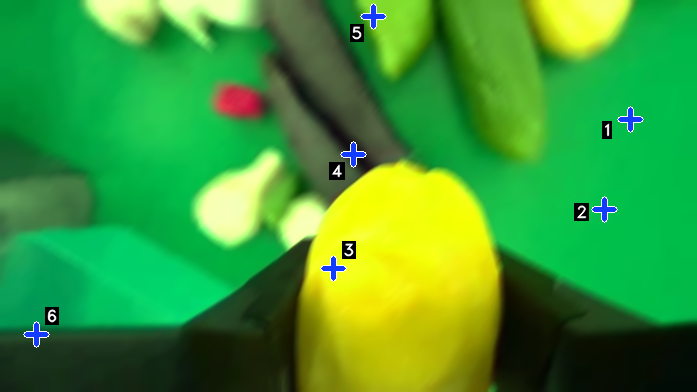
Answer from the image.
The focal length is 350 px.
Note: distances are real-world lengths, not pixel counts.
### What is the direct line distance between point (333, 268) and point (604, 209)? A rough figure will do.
21 cm

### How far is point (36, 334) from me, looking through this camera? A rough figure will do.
4 cm

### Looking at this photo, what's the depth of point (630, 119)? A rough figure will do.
21 cm

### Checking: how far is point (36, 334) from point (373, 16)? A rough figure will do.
21 cm

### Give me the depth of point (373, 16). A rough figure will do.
20 cm

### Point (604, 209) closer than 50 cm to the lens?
yes

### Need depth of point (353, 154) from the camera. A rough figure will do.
22 cm

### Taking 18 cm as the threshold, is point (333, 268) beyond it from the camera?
no

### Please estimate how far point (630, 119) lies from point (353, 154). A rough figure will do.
17 cm

